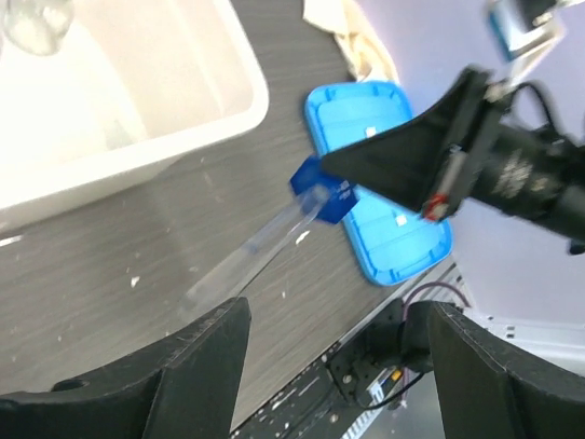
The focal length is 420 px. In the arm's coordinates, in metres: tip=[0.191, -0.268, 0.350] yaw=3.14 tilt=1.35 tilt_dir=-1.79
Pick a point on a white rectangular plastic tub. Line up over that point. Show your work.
White rectangular plastic tub: at (152, 81)
Spot straight below the gripper: (79, 378)
Error right in the image ≈ -0.013 m, after correcting for the viewing angle (in raw pixels, the point is right of the landing spot)
Error up in the image ≈ 0.285 m
Image right, in the arm's axes = (cos(yaw), sin(yaw)) = (cos(3.14), sin(3.14)) = (-1.000, 0.002)
Image up, in the arm's axes = (-sin(yaw), cos(yaw)) = (-0.002, -1.000)
Move = error right × image right + error up × image up = -0.013 × (-1.000, 0.002) + 0.285 × (-0.002, -1.000) = (0.012, -0.285) m
New position = tip + move = (0.191, -0.268) + (0.012, -0.285) = (0.203, -0.553) m
Length of the move = √(0.012² + (-0.285)²) = 0.285 m
Lined up to begin with (within 0.02 m)? 0.285 ≥ 0.02, so no
